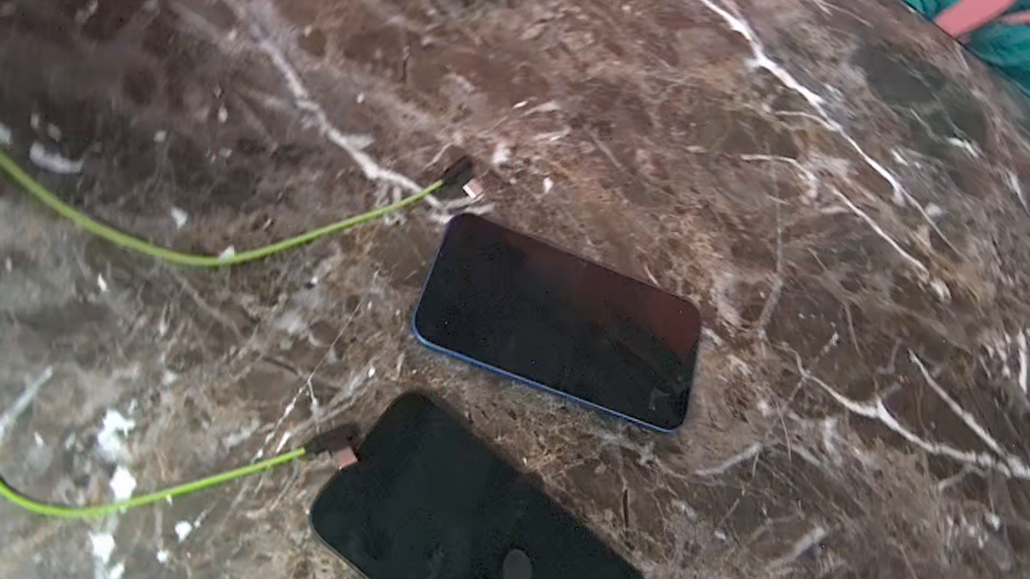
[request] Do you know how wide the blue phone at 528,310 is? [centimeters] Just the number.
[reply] 7
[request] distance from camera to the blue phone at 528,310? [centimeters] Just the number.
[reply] 32
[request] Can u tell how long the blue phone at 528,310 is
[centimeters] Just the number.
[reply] 15
